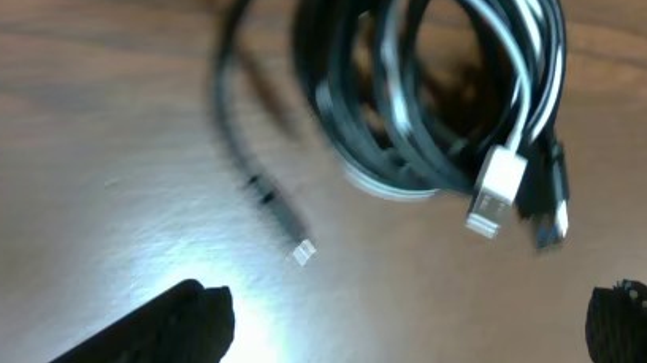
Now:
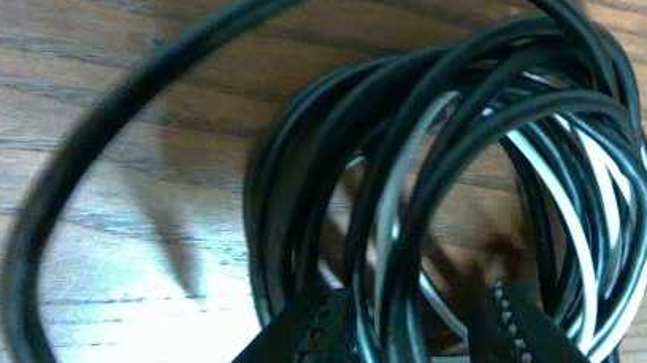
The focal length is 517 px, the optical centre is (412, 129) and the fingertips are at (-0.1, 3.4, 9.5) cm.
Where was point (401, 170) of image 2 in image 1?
[395, 11]
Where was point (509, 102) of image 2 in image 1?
out of view
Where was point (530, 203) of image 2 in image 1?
[479, 35]
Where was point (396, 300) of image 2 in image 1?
[404, 68]
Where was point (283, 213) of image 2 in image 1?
[331, 46]
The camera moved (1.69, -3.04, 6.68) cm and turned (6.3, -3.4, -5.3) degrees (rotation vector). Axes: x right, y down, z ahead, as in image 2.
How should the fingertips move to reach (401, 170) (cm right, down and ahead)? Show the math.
Same point in image 1: (395, 11)
Lens distortion: small
Corrected for the turn = (395, 11) rotated by (-6.3, 3.4, 5.3) degrees = (434, 70)
Disparity in y = 70 − 170 = -100 px
Pixels from centre = 70 − 129 = -59 px
Depth = (focal length × move down − pixels from centre × move ahead) / disparity = (517 × (-3.04) − (-59) × 6.68) / (-100) = (-1571.68 − (-394.12)) / (-100) = -1177.56 / (-100) = 11.8 cm
Right of the camera = (x − centre x) × depth / focal length = (401 − 412) × 11.8 / 517 = -0.3 cm
Down from the camera = (y − centre y) × depth / focal length = (170 − 129) × 11.8 / 517 = 0.9 cm
From the fingertips = (right, down, depth) − fingertips = (-0.3, 0.9, 11.8) − (-0.1, 3.4, 9.5) = (-0.2, -2.5, 2.3) cm
Between the fingers? no
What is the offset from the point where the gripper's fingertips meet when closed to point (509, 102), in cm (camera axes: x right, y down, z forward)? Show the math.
Same point in image 1: out of view, so can't triangulate
Depth ≈ 11.6 cm
Right of the camera = (x − centre x) × depth / focal length = (509 − 412) × 11.6 / 517 = 2.2 cm
Down from the camera = (y − centre y) × depth / focal length = (102 − 129) × 11.6 / 517 = -0.6 cm
From the fingertips = (right, down, depth) − fingertips = (2.2, -0.6, 11.6) − (-0.1, 3.4, 9.5) = (2.3, -4.0, 2.1) cm
Between the fingers? no
